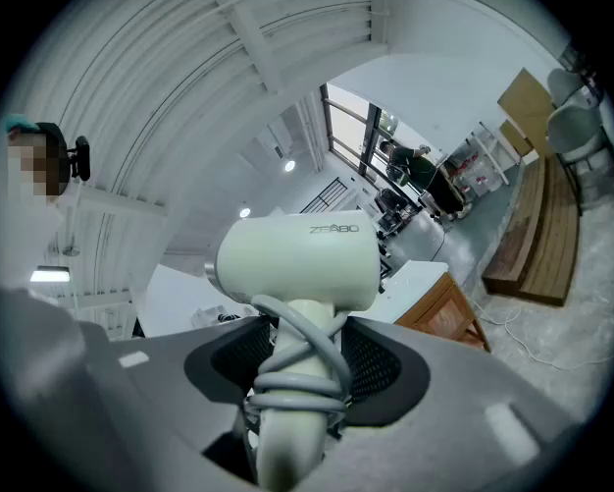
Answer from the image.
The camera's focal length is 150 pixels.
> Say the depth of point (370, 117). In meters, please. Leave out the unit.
2.702
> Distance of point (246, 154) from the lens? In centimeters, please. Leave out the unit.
442.4
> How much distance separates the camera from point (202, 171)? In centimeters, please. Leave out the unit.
121.1
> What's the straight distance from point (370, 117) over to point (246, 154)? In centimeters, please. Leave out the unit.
401.3
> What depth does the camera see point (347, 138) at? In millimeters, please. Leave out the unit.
4312
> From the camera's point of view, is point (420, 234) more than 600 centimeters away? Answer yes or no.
No
